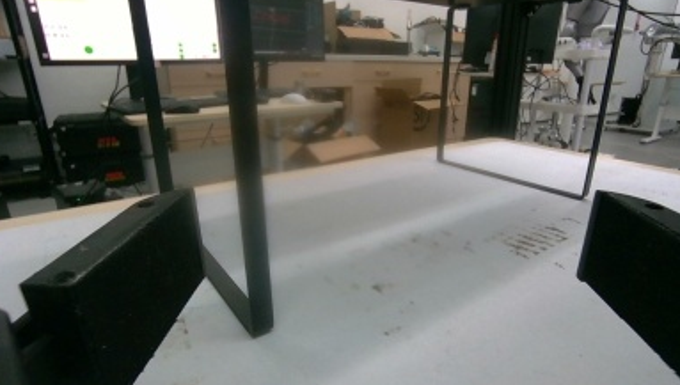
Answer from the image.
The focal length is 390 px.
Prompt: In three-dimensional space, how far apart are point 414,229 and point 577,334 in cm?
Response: It comes to 14.7 cm.

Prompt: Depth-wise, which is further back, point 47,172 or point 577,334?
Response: The more distant is point 47,172.

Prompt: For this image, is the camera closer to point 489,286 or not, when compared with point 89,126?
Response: Yes.

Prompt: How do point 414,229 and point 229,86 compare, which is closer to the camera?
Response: Point 229,86, by the look of it.

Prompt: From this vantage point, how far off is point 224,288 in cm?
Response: Estimated at 23.7 cm.

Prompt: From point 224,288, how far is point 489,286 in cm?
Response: About 16.7 cm, straight-line.

